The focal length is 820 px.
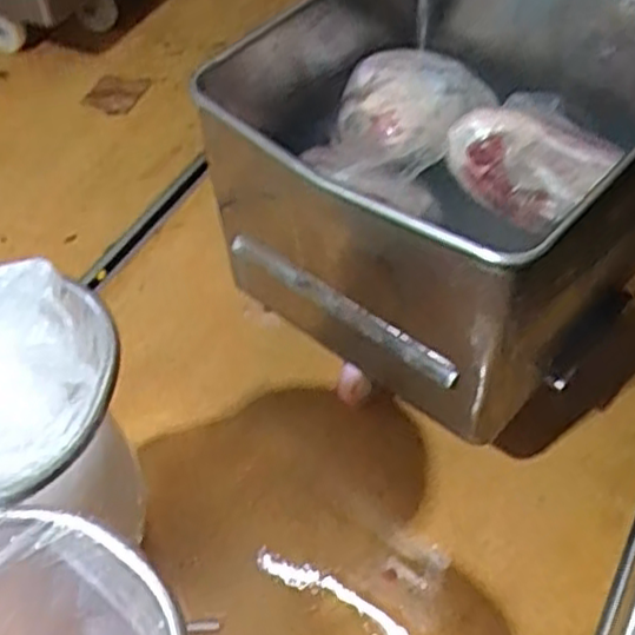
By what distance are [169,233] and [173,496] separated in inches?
27.07

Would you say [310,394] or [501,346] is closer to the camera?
[501,346]

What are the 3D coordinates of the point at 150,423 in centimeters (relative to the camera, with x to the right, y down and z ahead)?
(-34.6, 21.9, 167.3)

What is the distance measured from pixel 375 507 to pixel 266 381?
1.155ft

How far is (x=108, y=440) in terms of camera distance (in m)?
1.005

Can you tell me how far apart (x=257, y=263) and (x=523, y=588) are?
71.1cm

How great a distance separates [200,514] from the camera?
154.2 centimetres

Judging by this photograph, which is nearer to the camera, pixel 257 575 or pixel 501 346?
pixel 501 346

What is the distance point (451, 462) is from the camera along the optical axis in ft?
5.201

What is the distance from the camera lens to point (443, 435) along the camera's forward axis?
1.612m

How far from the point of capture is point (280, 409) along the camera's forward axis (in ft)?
5.505

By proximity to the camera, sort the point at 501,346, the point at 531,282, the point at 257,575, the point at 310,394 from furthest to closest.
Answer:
the point at 310,394 → the point at 257,575 → the point at 501,346 → the point at 531,282

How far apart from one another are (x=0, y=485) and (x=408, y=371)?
2.503 feet

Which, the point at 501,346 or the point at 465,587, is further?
the point at 465,587

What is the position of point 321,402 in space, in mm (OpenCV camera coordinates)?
(7, 174, 1667)

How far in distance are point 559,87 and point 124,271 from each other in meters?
1.005

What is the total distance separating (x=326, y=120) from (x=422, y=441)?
657mm

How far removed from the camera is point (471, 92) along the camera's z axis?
4.979ft

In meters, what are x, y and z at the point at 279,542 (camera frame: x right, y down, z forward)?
(-0.072, 0.427, 1.538)

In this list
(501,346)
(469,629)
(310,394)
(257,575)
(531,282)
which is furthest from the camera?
(310,394)

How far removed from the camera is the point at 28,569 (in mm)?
728

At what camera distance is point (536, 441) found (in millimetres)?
1576

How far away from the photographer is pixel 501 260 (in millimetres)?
1020
